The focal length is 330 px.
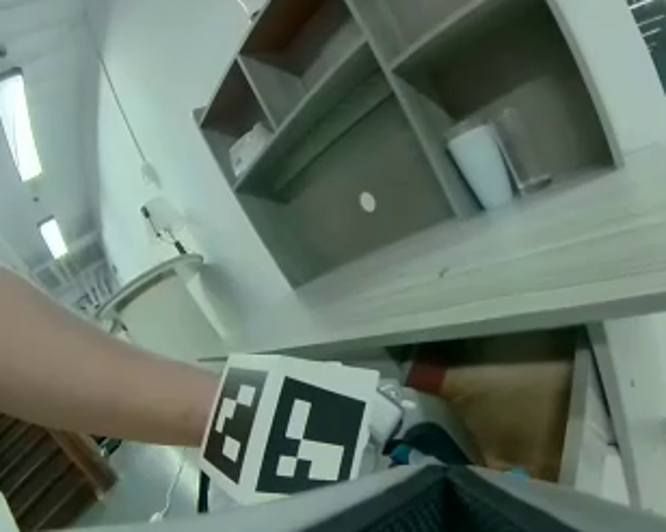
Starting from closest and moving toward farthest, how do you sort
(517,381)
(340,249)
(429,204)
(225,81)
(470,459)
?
(470,459) → (517,381) → (429,204) → (225,81) → (340,249)

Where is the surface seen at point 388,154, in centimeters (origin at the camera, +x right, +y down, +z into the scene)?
(11.2, -24.7, 70.8)

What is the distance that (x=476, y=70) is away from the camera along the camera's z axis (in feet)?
1.605

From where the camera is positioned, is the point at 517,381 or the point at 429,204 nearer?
the point at 517,381

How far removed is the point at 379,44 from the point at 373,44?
0.011 metres

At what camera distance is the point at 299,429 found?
0.144m

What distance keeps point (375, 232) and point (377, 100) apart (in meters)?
0.321

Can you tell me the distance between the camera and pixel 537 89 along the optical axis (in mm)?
429

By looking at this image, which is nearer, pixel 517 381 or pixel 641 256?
pixel 641 256

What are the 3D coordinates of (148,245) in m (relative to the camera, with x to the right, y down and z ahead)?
(-1.065, -0.127, 1.914)

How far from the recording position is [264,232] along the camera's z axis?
100.8 cm

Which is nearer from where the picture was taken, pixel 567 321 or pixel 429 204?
pixel 567 321

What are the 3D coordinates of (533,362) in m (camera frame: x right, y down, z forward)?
(0.187, 0.092, 0.262)

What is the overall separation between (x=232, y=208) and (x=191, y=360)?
0.602 metres

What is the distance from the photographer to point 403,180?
708 millimetres

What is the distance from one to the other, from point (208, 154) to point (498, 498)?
1.357 metres

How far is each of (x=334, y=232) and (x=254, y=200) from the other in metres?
0.260

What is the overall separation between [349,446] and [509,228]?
0.278 m

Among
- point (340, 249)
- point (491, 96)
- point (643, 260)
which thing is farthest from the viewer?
point (340, 249)

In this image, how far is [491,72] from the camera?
1.548 ft

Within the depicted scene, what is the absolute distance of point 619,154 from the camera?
0.958 ft

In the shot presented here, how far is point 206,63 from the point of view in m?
1.013

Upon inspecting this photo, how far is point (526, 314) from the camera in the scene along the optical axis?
14.5 centimetres
